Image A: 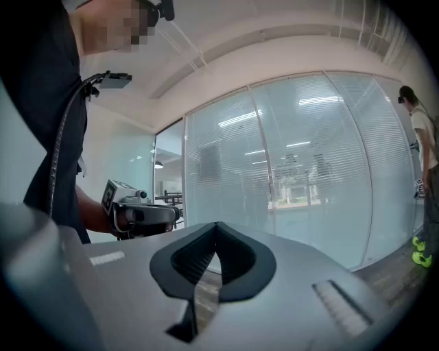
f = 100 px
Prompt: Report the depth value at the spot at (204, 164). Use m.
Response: Measured from the camera, the spot at (204, 164) is 1.20 m away.

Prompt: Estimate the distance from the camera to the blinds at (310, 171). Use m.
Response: Along the camera's viewing axis, the blinds at (310, 171) are 0.70 m out.

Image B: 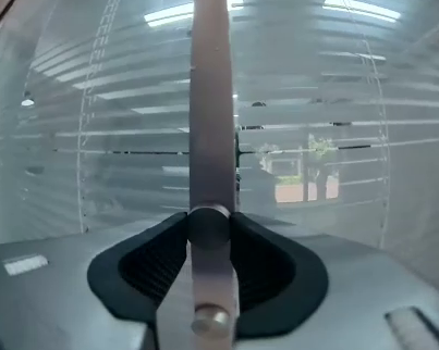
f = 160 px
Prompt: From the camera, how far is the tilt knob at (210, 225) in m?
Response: Looking through the camera, the tilt knob at (210, 225) is about 0.11 m away.

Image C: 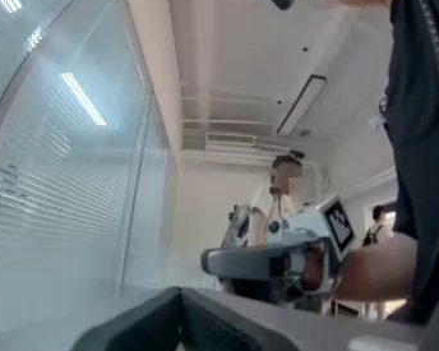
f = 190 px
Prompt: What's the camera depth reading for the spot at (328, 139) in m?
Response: The spot at (328, 139) has a depth from the camera of 3.93 m.

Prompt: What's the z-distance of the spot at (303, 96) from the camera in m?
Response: Relative to the camera, the spot at (303, 96) sits at a depth of 2.22 m.

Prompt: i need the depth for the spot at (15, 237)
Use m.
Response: Along the camera's viewing axis, the spot at (15, 237) is 0.31 m out.

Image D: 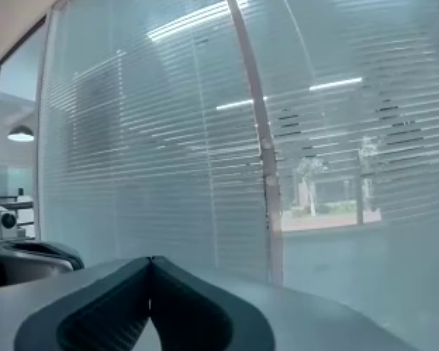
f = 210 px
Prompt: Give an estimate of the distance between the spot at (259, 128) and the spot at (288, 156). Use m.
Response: Taking depth into account, the spot at (259, 128) and the spot at (288, 156) are 0.11 m apart.

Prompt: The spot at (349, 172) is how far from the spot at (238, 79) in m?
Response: The real-world distance between the spot at (238, 79) and the spot at (349, 172) is approximately 0.39 m.

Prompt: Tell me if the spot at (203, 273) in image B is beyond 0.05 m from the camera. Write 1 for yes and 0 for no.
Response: 1

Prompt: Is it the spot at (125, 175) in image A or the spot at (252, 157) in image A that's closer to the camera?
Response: From the camera's viewpoint, the closer of the spot at (125, 175) in image A and the spot at (252, 157) in image A is the spot at (252, 157) in image A.

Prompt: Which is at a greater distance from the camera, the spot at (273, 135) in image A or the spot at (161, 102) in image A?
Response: For the spot at (273, 135) in image A versus the spot at (161, 102) in image A, the deeper object is the spot at (161, 102) in image A.

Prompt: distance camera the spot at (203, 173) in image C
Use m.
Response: The depth at the spot at (203, 173) in image C is 3.60 m.

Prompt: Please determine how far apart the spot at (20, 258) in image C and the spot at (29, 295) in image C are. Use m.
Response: Taking depth into account, the spot at (20, 258) in image C and the spot at (29, 295) in image C are 0.13 m apart.

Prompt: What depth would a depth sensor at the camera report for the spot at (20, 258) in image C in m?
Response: The spot at (20, 258) in image C is at a depth of 0.33 m.

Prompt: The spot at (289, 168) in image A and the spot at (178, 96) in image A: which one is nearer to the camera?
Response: Comparing the spot at (289, 168) in image A with the spot at (178, 96) in image A, the nearer to the camera is the spot at (289, 168) in image A.

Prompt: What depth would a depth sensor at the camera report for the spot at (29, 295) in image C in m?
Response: The z-distance from the camera to the spot at (29, 295) in image C is 0.33 m.

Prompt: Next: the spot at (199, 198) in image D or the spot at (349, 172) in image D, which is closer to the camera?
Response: Of the spot at (199, 198) in image D and the spot at (349, 172) in image D, the lower depth value goes to the spot at (349, 172) in image D.

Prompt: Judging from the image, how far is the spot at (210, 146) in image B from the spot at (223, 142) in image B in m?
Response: The distance of the spot at (210, 146) in image B from the spot at (223, 142) in image B is about 0.01 m.

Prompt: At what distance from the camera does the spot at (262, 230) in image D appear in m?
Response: The spot at (262, 230) in image D has a depth from the camera of 0.58 m.

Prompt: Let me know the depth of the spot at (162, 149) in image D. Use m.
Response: The spot at (162, 149) in image D appears at a camera distance of 0.66 m.

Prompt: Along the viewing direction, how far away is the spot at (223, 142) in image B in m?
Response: The distance between the lens and the spot at (223, 142) in image B is 0.11 m.

